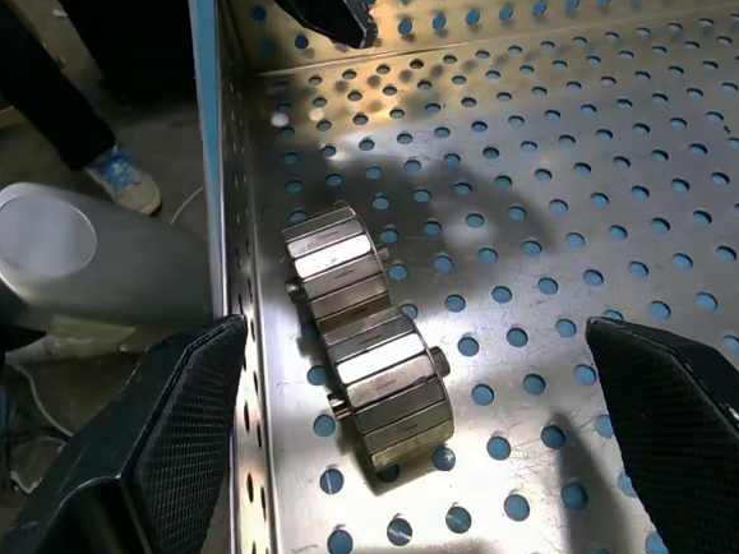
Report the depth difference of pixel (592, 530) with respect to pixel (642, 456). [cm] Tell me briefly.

Around 2.4 cm, I think.

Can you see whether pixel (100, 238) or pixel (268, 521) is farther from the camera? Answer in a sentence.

It's pixel (100, 238).

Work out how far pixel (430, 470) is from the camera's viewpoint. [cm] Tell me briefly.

Looks like 11.8 cm.

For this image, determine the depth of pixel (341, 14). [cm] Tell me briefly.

Depth: 13.4 cm.

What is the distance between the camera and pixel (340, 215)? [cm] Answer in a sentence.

The depth is 13.4 cm.

